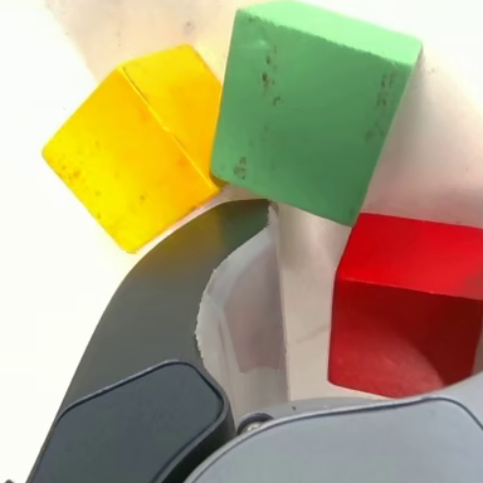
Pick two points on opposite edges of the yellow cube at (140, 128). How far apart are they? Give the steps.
True size: about 3.9 cm
Opposite edges: (101, 83), (203, 201)
Size in the image = sqrt((203 - 101)^2 + (201 - 83)^2) = 156 px
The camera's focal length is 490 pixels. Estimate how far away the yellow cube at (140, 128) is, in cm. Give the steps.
Depth = focal length * true size / size in the image = 490 * 3.9 / 156 = 12.2 cm
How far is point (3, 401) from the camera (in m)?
0.293
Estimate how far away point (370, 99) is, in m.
0.105
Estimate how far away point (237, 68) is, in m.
0.111
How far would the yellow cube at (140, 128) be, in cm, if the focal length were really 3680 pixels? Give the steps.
Depth = focal length * true size / size in the image = 3680 * 3.9 / 156 = 92.0 cm
